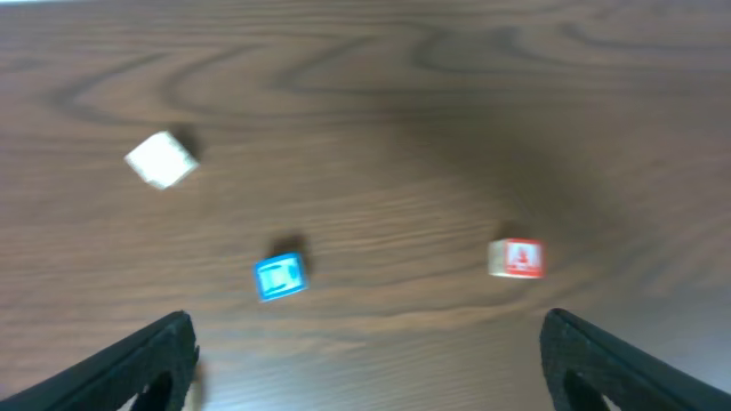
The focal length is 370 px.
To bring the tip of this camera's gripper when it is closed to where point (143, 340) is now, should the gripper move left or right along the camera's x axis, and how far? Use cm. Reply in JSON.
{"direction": "left", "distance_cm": 4.7}

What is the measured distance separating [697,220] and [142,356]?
18.25 inches

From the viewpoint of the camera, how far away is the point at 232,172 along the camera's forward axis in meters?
0.328

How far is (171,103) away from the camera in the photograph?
33.6 centimetres

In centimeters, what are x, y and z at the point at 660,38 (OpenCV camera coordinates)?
(32.2, -17.8, 39.5)

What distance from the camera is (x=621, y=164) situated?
361mm

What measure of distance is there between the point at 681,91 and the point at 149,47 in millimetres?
536

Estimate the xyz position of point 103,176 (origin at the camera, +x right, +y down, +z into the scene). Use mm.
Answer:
(-224, -24, 317)

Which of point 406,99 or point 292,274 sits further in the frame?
point 406,99

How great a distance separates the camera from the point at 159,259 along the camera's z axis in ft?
1.010

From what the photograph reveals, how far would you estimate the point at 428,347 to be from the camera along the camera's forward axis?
0.312 m

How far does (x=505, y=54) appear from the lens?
1.232ft

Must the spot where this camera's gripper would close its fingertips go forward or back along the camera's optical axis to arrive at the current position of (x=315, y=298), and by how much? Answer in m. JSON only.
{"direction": "forward", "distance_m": 0.218}

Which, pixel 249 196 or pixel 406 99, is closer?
pixel 249 196

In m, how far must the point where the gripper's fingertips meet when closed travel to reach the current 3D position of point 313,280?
0.226

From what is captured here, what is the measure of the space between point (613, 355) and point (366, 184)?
27.7cm

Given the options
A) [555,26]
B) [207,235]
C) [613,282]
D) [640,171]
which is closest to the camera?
[207,235]

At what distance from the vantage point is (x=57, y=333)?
29.0 cm

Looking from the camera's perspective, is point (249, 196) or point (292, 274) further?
point (249, 196)

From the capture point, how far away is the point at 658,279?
1.117 ft

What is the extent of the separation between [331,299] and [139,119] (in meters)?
0.235

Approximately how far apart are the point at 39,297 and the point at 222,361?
155 millimetres

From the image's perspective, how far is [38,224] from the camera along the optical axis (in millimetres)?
305

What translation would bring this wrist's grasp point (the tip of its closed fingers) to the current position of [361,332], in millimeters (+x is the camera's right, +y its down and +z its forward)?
(0, 73, 215)

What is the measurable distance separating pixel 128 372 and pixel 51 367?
301 mm

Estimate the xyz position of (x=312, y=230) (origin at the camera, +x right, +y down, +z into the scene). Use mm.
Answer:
(-43, 23, 324)

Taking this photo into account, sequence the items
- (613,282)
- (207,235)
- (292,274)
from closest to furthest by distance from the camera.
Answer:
(292,274) < (207,235) < (613,282)
